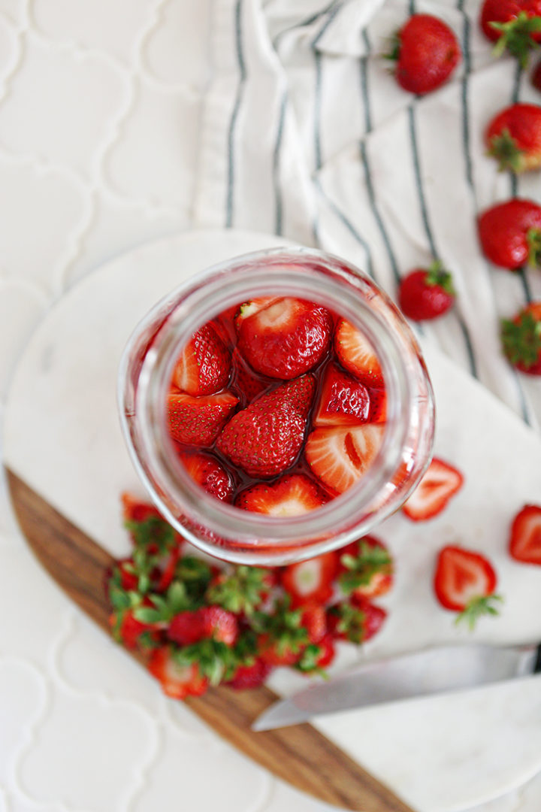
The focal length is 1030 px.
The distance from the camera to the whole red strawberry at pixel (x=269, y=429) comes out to thirty-five centimetres.
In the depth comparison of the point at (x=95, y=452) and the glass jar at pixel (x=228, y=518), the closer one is the glass jar at pixel (x=228, y=518).
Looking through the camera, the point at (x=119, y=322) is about forty-eight centimetres away.
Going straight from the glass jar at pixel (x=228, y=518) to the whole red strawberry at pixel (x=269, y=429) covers four centimetres.
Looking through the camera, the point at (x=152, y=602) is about forty-eight centimetres away.
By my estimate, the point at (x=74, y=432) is forty-nine centimetres from the camera.
